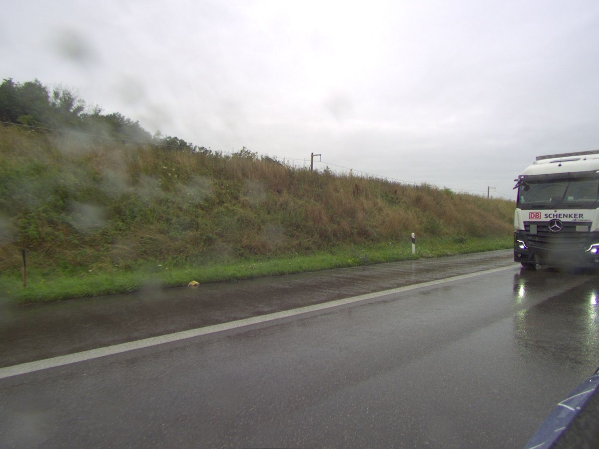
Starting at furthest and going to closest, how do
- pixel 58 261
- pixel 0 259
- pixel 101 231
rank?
1. pixel 101 231
2. pixel 58 261
3. pixel 0 259

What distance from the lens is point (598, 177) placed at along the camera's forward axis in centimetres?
1318

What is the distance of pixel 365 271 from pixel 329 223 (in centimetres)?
697

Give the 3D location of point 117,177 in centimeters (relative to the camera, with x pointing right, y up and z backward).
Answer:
(-703, 174, -1382)

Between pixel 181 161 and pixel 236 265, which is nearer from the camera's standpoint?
pixel 236 265

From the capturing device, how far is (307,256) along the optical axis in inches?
541

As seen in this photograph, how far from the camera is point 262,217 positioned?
16.1 metres

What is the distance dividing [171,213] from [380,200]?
1519 centimetres

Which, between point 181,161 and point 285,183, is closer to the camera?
point 181,161

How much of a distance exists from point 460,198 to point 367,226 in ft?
63.6

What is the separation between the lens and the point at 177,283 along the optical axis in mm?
8630

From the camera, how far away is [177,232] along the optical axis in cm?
1302

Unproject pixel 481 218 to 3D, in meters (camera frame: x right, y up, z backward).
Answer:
(14.78, 0.51, -31.57)

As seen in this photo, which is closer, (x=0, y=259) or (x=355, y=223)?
(x=0, y=259)

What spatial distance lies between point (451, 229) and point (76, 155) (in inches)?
935

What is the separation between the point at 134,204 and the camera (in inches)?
524

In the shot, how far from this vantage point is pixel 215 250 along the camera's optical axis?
13312mm

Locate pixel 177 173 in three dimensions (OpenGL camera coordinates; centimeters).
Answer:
(-555, 225, -1646)

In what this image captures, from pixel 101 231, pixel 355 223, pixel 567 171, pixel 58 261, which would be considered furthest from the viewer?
pixel 355 223

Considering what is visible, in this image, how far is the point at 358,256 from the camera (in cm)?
1417

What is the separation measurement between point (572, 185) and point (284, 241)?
10717 mm

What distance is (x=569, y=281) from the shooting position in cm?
999

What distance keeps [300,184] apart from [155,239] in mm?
10541
